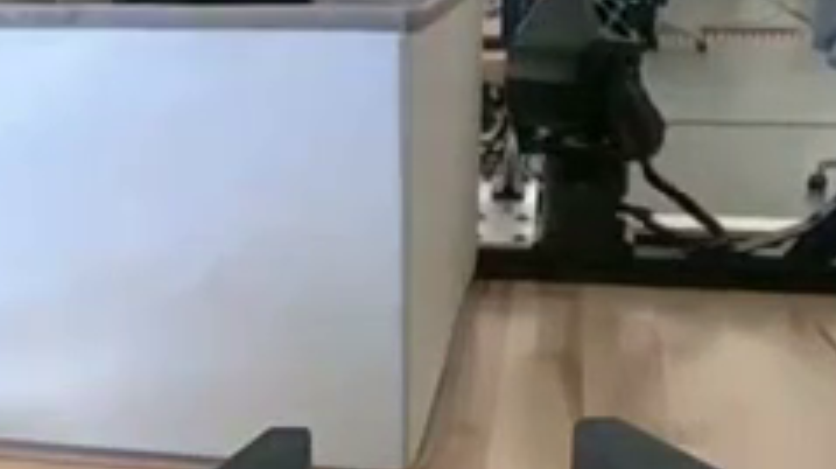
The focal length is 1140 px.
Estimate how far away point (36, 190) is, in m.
0.49
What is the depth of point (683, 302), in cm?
73.2
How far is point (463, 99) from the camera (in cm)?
60.5
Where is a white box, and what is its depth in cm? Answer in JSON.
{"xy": [124, 190], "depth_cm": 48.4}
